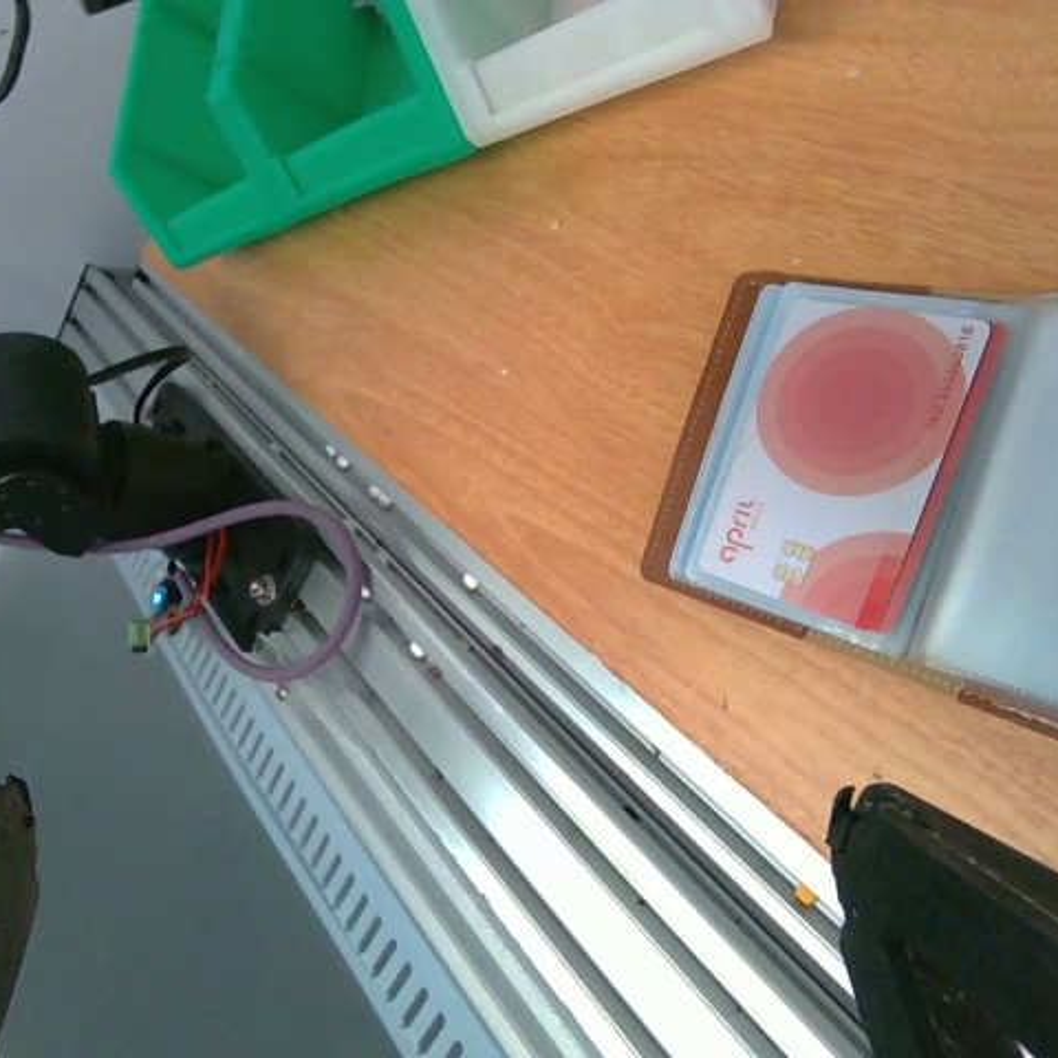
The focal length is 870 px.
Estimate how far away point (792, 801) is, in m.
0.242
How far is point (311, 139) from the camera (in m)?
0.422
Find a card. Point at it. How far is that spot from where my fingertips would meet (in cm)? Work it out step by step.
Where the fingertips would meet: pixel (431, 830), depth ≈ 9.5 cm
Card: pixel (825, 501), depth ≈ 23.9 cm
Forward = object depth - fingertip depth = 23.9 - 9.5 = 14.4 cm
Right of the fingertips ≈ 11.0 cm
Down from the fingertips ≈ -4.0 cm
Total distance = √(forward² + right² + down²) = √(14.4² + 11.0² + (-4.0)²) = 18.6 cm
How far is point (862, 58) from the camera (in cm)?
26.4
